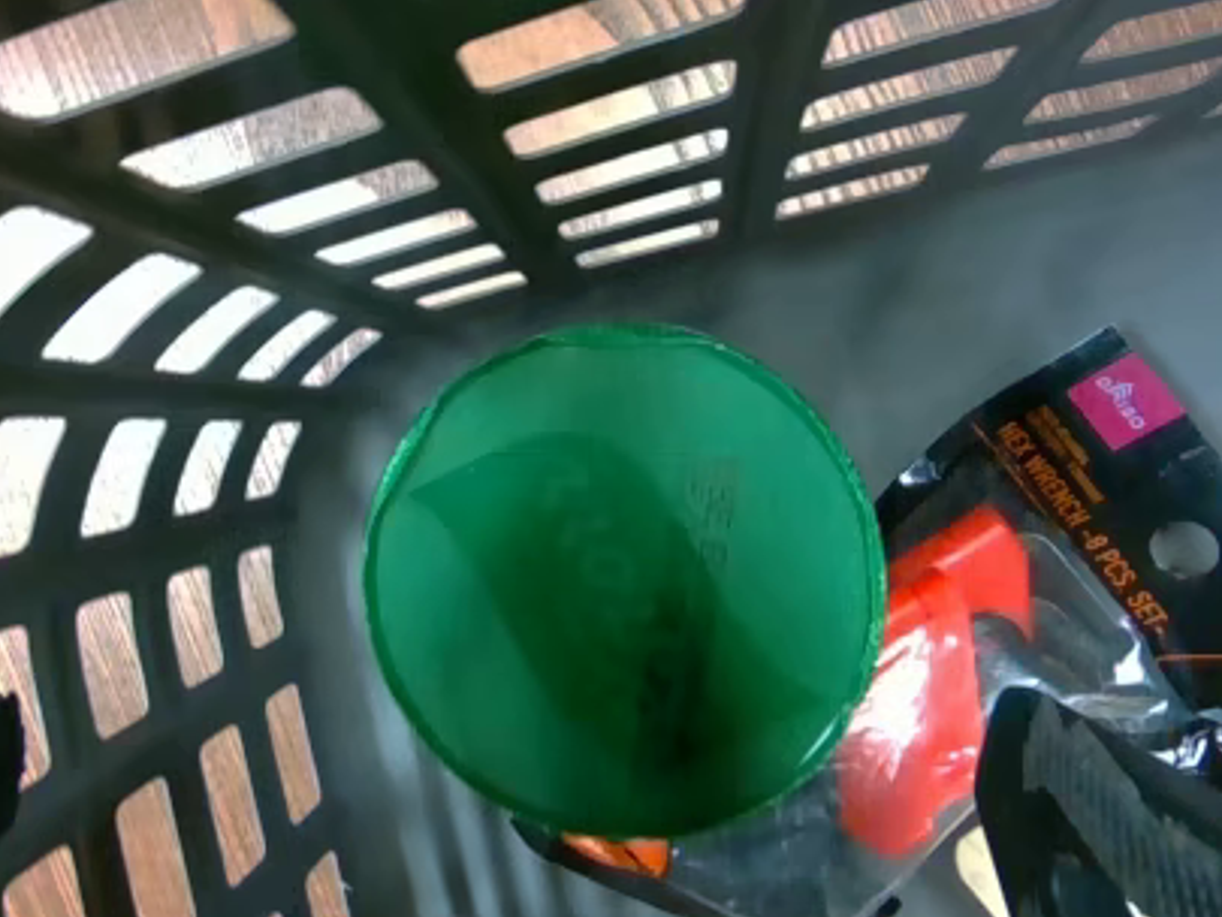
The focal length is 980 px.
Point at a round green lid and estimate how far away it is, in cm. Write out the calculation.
Position in the image: (629, 577)
Opposite edges: (366, 580), (882, 580)
Span in the image = 882 − 366 = 516 px
True span ≈ 6.7 cm
Depth = focal length × true span / span in the image = 980 × 6.7 / 516 = 12.7 cm
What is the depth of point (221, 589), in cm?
18.9
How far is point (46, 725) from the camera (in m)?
0.141
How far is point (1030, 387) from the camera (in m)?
0.189
